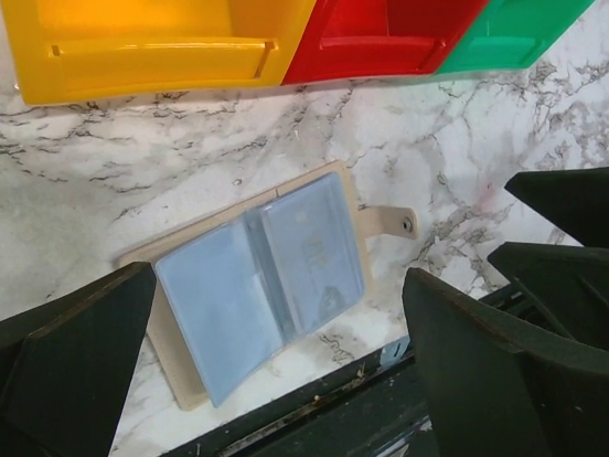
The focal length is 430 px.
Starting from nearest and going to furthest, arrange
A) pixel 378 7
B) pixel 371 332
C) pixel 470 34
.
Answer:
pixel 470 34
pixel 378 7
pixel 371 332

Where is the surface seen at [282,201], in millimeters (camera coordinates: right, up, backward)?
(-13, 16, -262)

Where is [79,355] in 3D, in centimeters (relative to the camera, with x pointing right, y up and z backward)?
(-5.3, -3.0, -9.9)

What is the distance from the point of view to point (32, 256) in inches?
7.79

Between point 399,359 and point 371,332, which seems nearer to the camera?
point 371,332

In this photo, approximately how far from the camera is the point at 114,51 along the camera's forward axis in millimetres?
165

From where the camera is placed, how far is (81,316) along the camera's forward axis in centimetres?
9.9

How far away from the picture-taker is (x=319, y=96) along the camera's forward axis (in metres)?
0.279

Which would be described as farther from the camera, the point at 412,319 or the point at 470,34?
the point at 470,34

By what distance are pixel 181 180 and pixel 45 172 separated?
0.065m

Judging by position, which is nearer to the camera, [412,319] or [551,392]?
[551,392]

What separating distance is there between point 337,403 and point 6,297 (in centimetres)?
23.8

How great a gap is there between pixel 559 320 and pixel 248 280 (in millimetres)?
162

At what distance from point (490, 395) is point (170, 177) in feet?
0.628

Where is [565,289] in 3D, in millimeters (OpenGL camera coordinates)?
(118, -28, -197)

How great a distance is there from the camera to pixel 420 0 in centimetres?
27.6

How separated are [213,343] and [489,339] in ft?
0.597

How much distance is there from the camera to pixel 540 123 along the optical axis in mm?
436

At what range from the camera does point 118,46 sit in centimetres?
16.6

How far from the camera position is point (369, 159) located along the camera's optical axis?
0.311 meters

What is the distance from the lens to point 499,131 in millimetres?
398

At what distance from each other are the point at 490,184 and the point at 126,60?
1.103 ft

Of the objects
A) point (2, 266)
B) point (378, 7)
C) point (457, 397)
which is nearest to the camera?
point (457, 397)
